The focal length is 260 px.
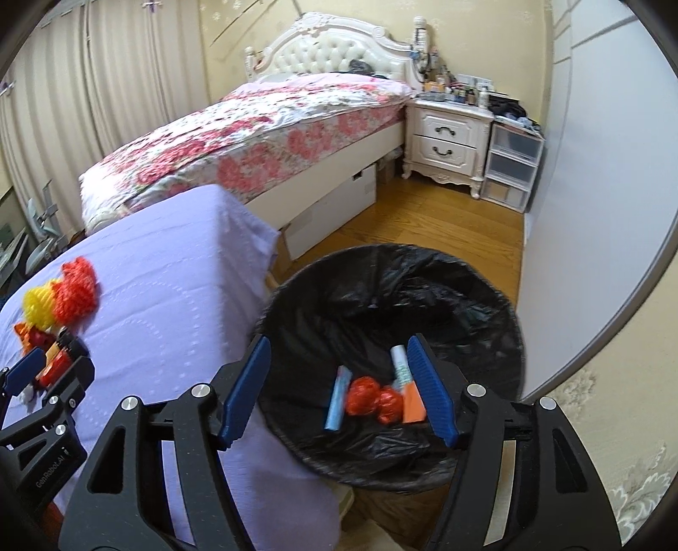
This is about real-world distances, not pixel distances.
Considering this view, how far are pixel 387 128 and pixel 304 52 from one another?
4.276ft

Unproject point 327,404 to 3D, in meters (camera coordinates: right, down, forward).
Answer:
(-0.014, 0.151, 0.276)

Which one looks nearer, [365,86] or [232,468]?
[232,468]

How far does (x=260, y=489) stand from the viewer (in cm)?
9.9

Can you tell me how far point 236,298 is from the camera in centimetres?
23.0

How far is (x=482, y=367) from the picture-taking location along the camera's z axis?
0.765ft

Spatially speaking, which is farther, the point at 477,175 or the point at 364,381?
the point at 477,175

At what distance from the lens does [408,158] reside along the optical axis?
155.0cm

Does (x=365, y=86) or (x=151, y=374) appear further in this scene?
(x=365, y=86)

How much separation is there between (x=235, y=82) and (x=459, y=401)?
346.4 cm

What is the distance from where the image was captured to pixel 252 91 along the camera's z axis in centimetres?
172.0

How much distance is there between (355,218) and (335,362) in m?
1.112

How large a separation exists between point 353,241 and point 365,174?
0.369 metres

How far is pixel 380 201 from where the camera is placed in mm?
1464

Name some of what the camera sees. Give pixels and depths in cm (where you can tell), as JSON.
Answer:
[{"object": "white tube", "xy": [398, 360], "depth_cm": 32.8}, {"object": "orange carton", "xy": [413, 403], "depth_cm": 27.3}, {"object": "grey wall panel", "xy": [593, 211]}, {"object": "blue wrapper", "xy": [339, 399], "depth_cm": 27.9}, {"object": "black-lined bin", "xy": [466, 296], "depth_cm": 28.8}]

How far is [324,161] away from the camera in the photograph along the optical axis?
0.973 meters

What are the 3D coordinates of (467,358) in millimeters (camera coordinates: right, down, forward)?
(144, 96, 260)

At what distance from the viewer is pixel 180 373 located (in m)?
0.138
